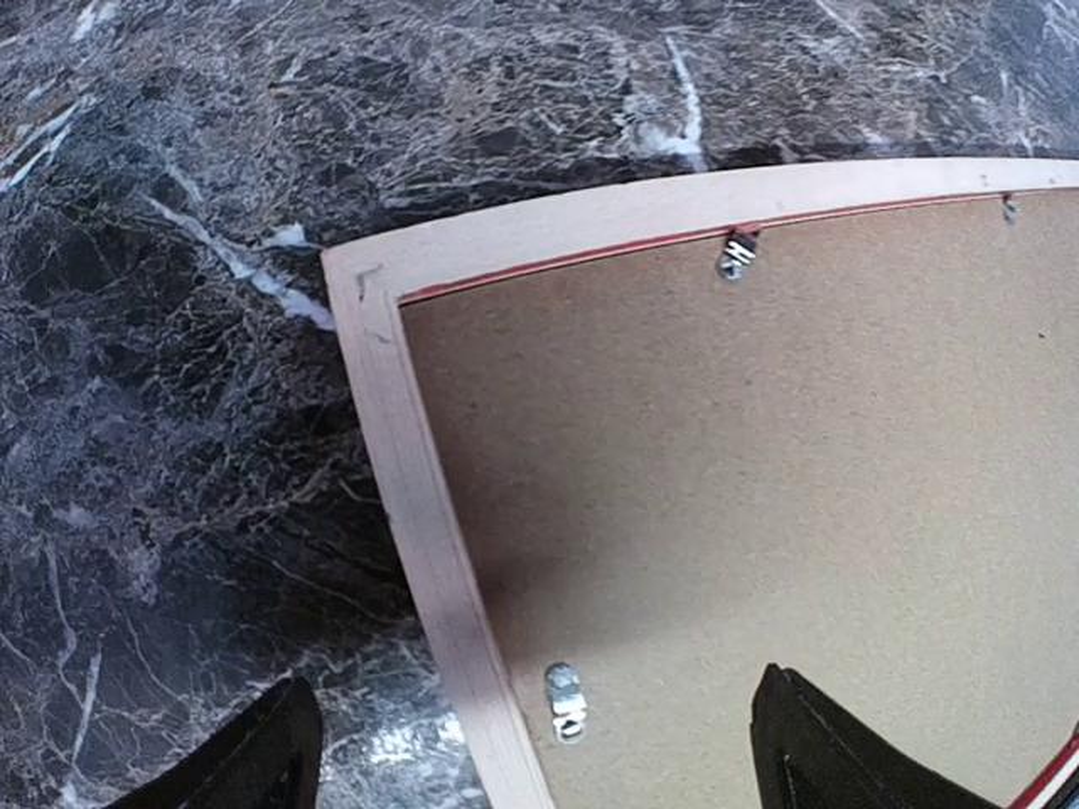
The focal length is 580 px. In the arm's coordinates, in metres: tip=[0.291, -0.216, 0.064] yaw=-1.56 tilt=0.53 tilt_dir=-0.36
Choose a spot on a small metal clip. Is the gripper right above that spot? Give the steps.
Small metal clip: pixel (563, 683)
Where the gripper would land: (504, 645)
Error right in the picture ≈ 0.017 m
Error up in the picture ≈ -0.015 m
Picture right, in the arm's axes = (cos(yaw), sin(yaw)) = (cos(-1.56), sin(-1.56)) = (0.011, -1.000)
Picture up, in the arm's axes = (-sin(yaw), cos(yaw)) = (1.000, 0.011)
Move = error right × picture right + error up × picture up = 0.017 × (0.011, -1.000) + (-0.015) × (1.000, 0.011) = (-0.015, -0.017) m
Goal = tip + move = (0.291, -0.216) + (-0.015, -0.017) = (0.276, -0.233) m
Distance to move = √((-0.015)² + (-0.017)²) = 0.023 m
Lined up (within 0.02 m)? 0.023 ≥ 0.02, so no
